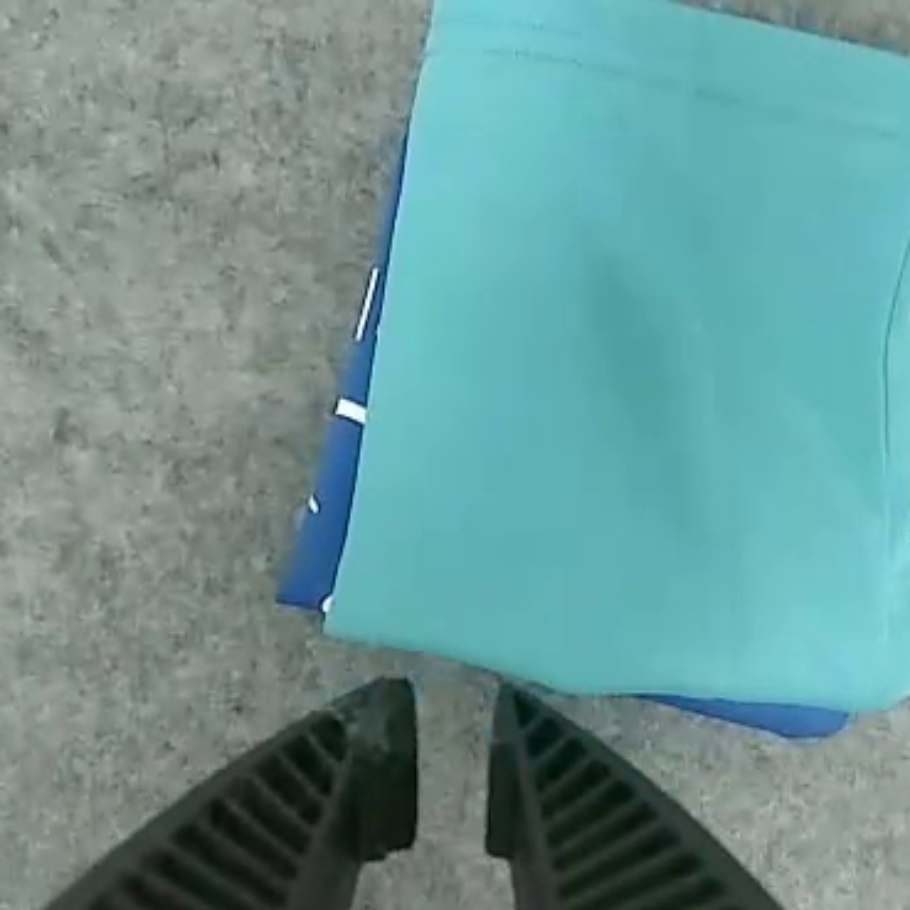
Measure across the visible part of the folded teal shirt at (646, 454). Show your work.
Physical size ≈ 16.8 cm
Edge pixels: (584, 693), (759, 23)
Size in the image = √((759 − 584)² + (693 − 23)²) = 692 px
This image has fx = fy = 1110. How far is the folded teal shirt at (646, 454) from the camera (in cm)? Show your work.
Distance = focal length × physical size ÷ size in the image = 1110 × 16.8 ÷ 692 = 26.9 cm
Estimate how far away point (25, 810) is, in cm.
28.0
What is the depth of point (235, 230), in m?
0.291
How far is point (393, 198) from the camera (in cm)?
29.9
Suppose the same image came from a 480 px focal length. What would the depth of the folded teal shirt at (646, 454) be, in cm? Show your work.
Distance = focal length × physical size ÷ size in the image = 480 × 16.8 ÷ 692 = 11.7 cm
